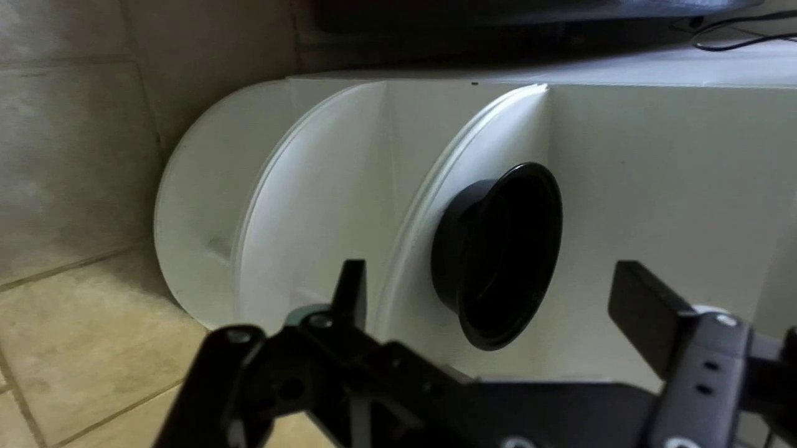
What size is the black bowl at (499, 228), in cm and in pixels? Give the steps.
Actual size ≈ 15.9 cm
Opposite edges: (468, 340), (520, 165)
Size in pixels = sqrt((520 - 468)^2 + (340 - 165)^2) = 183 px
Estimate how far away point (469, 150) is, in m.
0.426
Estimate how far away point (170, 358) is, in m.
0.882
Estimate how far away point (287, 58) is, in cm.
91.8
